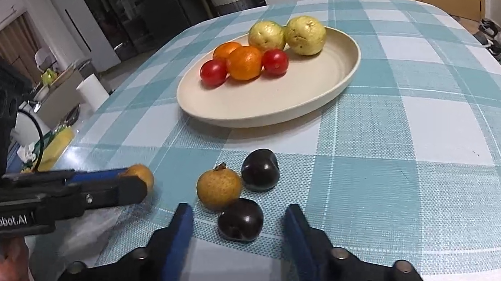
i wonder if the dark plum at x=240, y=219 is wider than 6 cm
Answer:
no
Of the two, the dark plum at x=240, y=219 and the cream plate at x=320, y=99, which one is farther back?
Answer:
the cream plate
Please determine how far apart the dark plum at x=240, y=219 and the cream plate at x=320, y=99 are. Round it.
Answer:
10 cm
